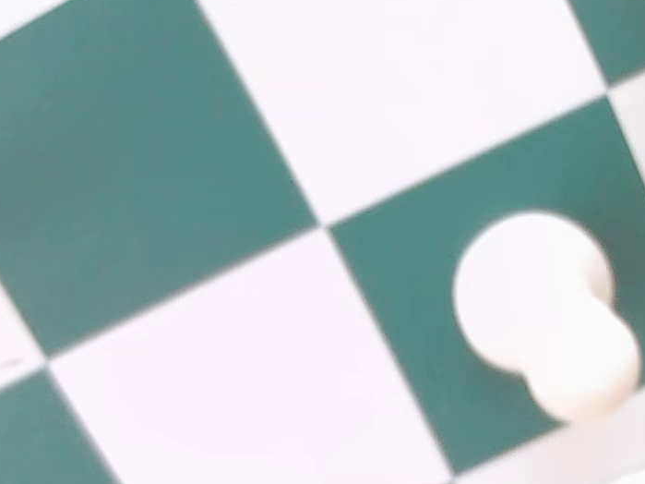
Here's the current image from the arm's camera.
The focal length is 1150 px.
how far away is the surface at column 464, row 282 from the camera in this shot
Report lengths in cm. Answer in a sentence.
The distance between the camera and the surface at column 464, row 282 comes out to 12.7cm.
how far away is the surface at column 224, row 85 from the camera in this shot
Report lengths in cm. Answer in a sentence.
The distance between the camera and the surface at column 224, row 85 comes out to 12.2cm.
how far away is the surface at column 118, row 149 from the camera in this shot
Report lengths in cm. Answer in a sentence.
The distance between the camera and the surface at column 118, row 149 comes out to 12.3cm.
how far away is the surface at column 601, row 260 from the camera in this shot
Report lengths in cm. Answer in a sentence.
The distance between the camera and the surface at column 601, row 260 comes out to 12.7cm.
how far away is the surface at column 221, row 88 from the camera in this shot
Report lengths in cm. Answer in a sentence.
The distance between the camera and the surface at column 221, row 88 comes out to 12.2cm.
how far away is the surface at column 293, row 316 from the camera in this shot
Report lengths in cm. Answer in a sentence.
The distance between the camera and the surface at column 293, row 316 comes out to 13.0cm.
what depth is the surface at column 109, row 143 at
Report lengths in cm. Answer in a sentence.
Seen from the camera, the surface at column 109, row 143 lies at a depth of 12.3cm.
